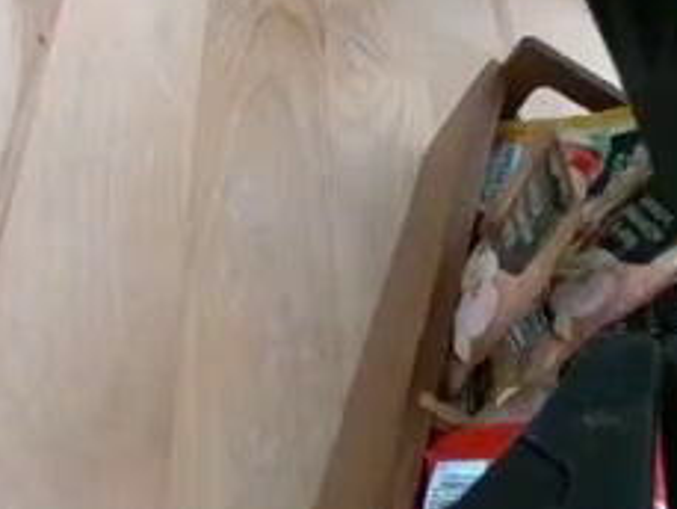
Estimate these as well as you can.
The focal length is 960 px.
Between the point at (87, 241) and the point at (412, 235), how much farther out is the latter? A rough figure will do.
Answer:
The point at (412, 235) sits 6 cm further back.
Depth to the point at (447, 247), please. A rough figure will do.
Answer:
Around 31 cm.
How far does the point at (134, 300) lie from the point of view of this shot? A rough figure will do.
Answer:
It's 28 cm away.
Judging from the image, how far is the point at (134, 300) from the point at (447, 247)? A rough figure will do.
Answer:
10 cm
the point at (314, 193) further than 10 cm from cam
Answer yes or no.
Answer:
Yes
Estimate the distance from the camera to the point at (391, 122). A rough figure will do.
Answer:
The camera is 38 cm from the point at (391, 122).
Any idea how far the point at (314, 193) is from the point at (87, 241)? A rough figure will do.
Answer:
Roughly 8 cm.
